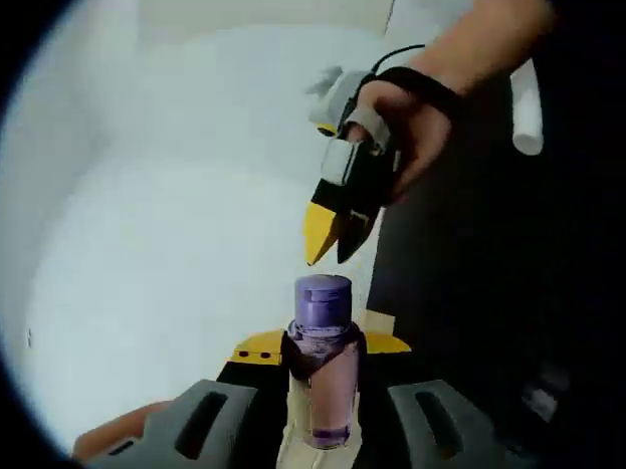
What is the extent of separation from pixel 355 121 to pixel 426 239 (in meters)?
0.234

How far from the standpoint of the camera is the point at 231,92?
46.6 cm

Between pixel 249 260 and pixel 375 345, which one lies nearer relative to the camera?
pixel 375 345

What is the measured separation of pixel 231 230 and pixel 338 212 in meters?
0.542

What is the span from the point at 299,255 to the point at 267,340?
1.647 feet

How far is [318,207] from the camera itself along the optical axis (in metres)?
0.153

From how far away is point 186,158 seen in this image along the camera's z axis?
722 mm

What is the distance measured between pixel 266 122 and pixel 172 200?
1.487 ft

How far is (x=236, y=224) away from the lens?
24.77 inches

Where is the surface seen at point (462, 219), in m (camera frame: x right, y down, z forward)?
(0.174, -0.018, 0.202)

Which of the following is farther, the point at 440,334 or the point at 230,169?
the point at 230,169

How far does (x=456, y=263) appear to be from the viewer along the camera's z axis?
195mm

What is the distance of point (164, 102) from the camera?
0.496m

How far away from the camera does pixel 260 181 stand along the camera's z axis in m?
0.727

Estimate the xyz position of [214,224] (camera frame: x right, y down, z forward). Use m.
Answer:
(-0.312, -0.032, 0.622)

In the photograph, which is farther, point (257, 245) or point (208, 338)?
point (257, 245)

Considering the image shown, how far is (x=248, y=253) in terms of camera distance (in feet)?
1.916

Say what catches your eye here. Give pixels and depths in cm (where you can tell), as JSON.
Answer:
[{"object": "white tube", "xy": [527, 115]}, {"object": "black table", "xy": [494, 296], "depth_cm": 11.9}, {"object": "purple cap", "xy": [324, 302], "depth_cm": 8.8}]
